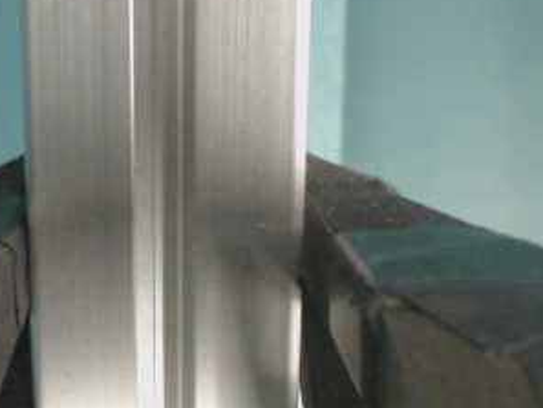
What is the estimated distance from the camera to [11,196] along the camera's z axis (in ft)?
0.408

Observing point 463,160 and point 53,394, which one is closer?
point 53,394

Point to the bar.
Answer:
[167, 81]

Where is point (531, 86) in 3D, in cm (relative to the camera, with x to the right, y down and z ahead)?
(7.4, -3.3, 33.5)

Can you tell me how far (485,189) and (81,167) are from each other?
0.238 m

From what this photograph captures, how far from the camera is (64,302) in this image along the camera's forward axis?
0.407 feet

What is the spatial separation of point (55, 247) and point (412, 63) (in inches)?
8.85

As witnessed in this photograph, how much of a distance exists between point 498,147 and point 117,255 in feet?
0.764

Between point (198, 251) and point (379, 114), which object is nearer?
point (198, 251)

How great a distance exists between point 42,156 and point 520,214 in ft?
0.806

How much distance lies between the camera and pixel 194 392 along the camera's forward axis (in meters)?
0.128

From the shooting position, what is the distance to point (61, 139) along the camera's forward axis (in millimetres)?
119

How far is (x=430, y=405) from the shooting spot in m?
0.074

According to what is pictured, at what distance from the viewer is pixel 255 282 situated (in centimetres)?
12.5

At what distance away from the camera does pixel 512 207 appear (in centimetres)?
34.5

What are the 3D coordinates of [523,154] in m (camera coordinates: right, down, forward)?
(0.072, -0.014, 0.340)

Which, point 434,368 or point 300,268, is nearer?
point 434,368

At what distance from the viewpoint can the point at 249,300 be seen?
4.95 inches
